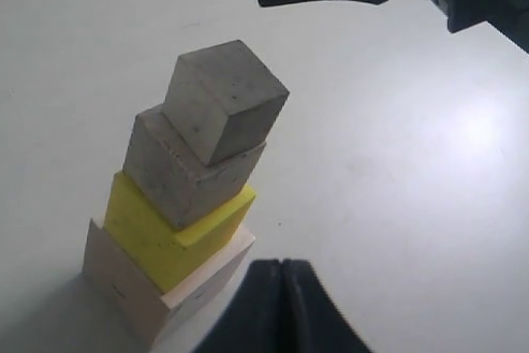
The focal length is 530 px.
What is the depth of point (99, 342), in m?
0.37
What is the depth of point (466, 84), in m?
0.73
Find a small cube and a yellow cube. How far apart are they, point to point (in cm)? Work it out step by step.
Small cube: at (182, 188), depth ≈ 26.3 cm
Yellow cube: at (169, 252), depth ≈ 29.7 cm
Difference across the image ≈ 4.0 cm
Depth difference = 29.7 - 26.3 = 3.4 cm
Straight-line distance = √(difference across the image² + depth difference²) = √(4.0² + 3.4²) = 5.2 cm
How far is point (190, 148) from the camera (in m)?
0.26
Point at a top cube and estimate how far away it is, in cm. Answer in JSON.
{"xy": [223, 104], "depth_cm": 23.2}
